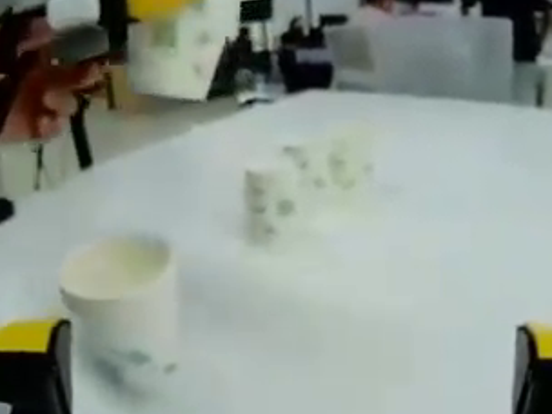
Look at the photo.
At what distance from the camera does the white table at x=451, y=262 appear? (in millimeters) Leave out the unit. 330
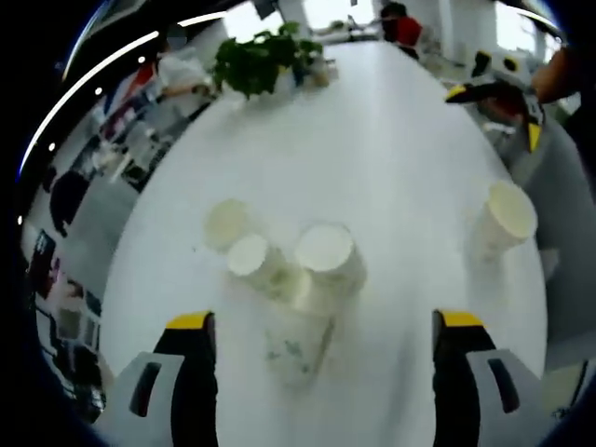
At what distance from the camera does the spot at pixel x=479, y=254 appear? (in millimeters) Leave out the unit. 200
